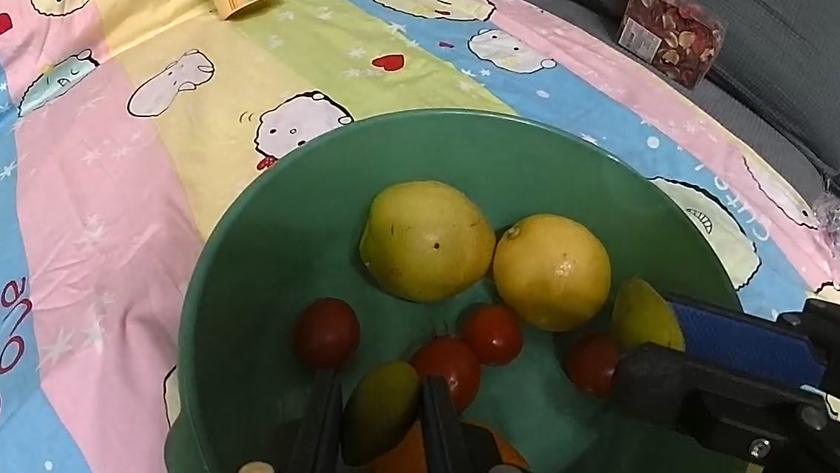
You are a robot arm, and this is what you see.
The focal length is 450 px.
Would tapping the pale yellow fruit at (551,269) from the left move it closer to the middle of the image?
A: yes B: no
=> B
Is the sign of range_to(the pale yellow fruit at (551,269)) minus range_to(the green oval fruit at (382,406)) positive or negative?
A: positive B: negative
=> A
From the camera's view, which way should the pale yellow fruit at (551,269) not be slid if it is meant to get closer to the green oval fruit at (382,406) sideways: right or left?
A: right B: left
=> A
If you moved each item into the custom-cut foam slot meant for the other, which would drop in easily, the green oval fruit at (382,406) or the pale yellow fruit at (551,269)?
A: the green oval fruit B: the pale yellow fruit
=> A
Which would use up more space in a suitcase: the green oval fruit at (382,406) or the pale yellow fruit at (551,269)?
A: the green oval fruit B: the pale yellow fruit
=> B
